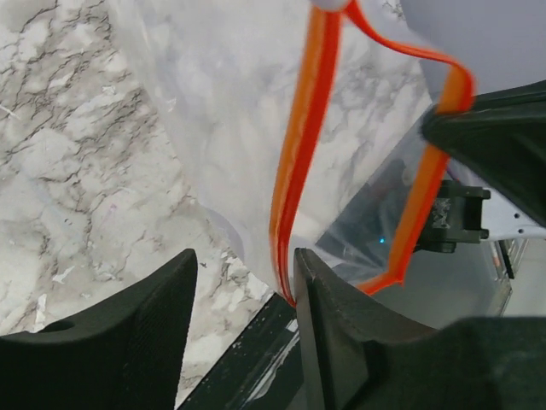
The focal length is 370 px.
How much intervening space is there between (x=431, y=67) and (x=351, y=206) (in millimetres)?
333

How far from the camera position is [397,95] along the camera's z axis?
1.955 feet

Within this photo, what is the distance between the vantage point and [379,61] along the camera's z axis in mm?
561

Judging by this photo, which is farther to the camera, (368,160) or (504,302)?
(504,302)

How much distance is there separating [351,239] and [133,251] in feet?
0.99

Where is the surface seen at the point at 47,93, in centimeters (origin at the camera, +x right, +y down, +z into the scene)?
(-17.4, -8.6, 27.9)

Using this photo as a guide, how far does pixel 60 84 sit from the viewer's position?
28.5 cm

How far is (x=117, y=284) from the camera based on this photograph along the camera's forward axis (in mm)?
316

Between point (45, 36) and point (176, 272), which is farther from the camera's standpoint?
point (45, 36)

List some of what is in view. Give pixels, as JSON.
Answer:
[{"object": "zipper", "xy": [308, 128]}]

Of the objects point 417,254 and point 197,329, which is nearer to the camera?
point 197,329

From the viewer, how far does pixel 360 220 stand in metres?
0.53

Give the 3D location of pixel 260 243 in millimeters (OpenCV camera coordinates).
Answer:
(-14, 43, 420)

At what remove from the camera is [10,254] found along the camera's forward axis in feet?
0.87

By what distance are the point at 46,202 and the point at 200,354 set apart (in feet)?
0.68

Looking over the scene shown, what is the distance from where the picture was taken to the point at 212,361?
38.1cm

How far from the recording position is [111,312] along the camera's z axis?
0.08 metres

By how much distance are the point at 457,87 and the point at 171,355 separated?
0.15 m
